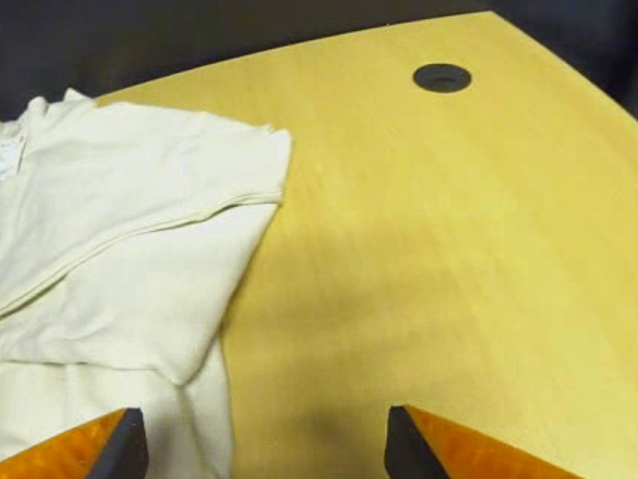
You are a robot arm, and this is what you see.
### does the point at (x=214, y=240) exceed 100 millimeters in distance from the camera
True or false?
true

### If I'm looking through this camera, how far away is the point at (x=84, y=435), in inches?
around 4.8 inches

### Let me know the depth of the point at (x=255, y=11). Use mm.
around 466 millimeters

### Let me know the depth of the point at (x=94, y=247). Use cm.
around 31.3 centimeters

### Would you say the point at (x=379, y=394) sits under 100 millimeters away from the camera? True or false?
false

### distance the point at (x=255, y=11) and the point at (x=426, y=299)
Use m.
around 0.393 meters

